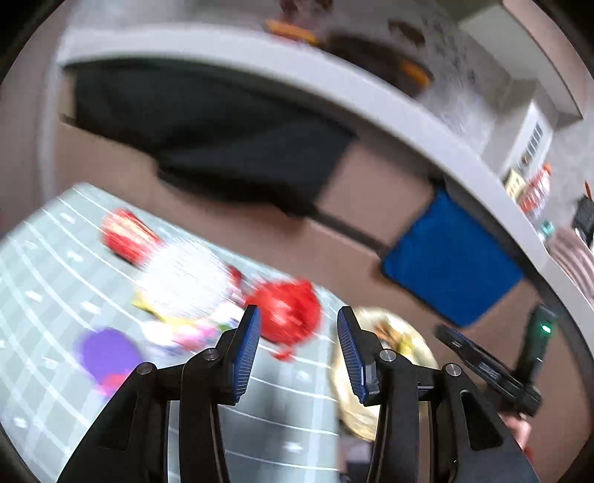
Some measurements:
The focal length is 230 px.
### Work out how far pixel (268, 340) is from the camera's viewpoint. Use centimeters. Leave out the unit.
28.9

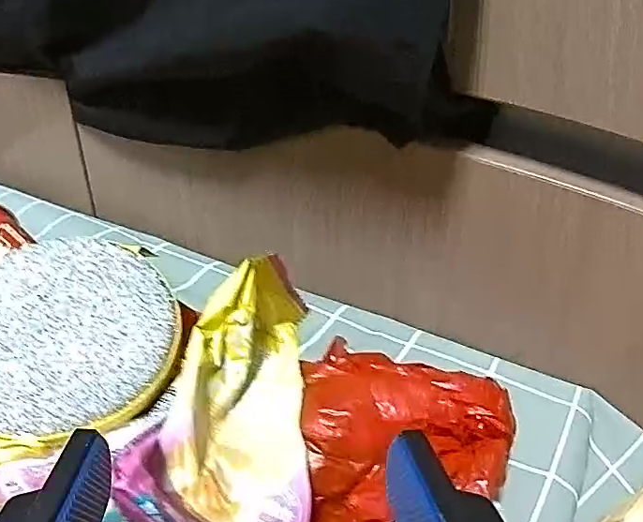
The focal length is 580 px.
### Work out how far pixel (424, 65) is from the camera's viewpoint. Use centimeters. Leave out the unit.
21.4

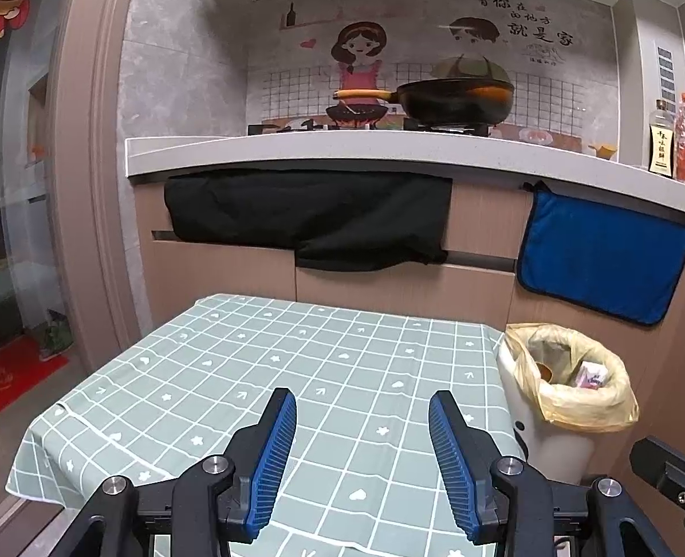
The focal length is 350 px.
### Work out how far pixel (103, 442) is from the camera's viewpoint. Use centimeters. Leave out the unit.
30.2

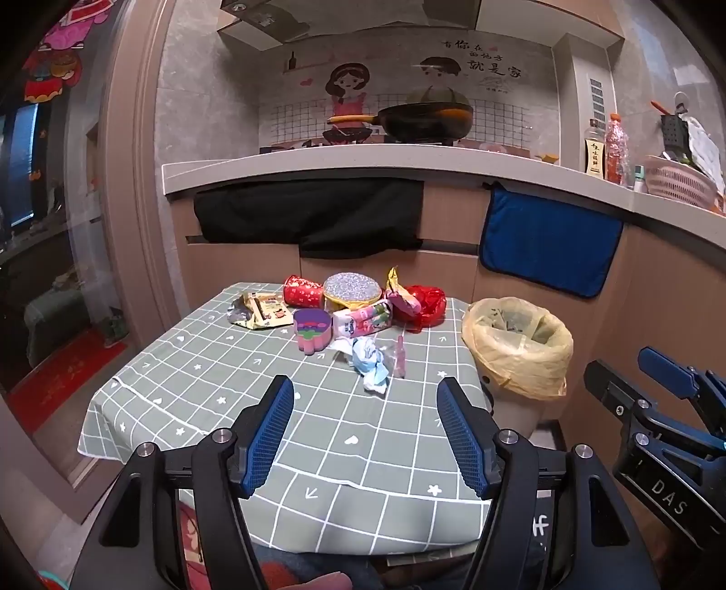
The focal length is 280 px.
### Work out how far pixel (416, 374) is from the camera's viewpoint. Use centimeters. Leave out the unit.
39.9

